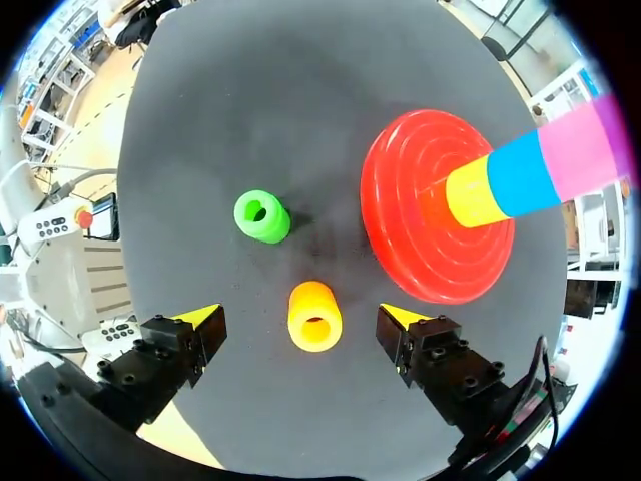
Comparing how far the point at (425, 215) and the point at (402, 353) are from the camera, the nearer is the point at (402, 353).
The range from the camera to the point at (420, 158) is 13.3 centimeters.
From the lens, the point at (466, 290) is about 12.8 centimeters away.
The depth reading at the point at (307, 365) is 14.5 centimeters.
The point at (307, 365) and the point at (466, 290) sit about 13.9 centimeters from each other.
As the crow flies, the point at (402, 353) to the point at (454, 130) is 17.8 centimeters.
